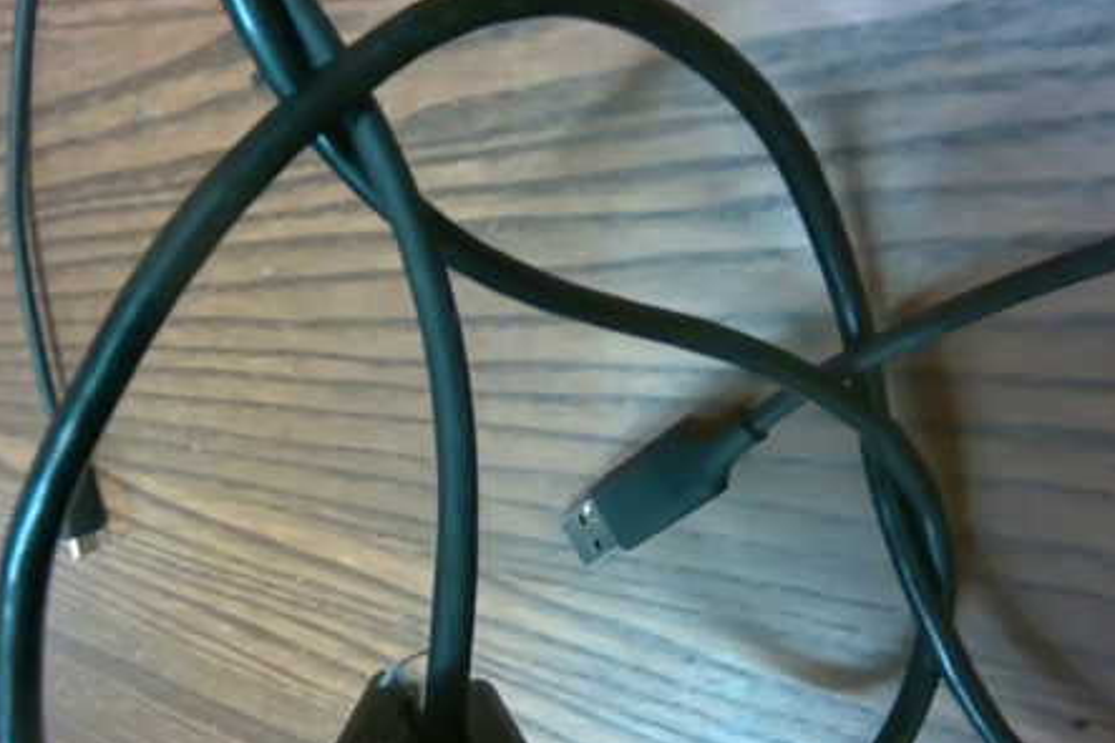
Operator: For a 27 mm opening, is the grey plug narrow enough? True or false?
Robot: True
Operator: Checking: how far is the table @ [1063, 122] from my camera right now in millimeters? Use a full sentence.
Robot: Relative to the camera, the table sits at a depth of 117 mm.
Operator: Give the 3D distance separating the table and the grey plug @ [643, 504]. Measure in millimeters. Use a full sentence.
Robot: The distance of the table from the grey plug is about 89 mm.
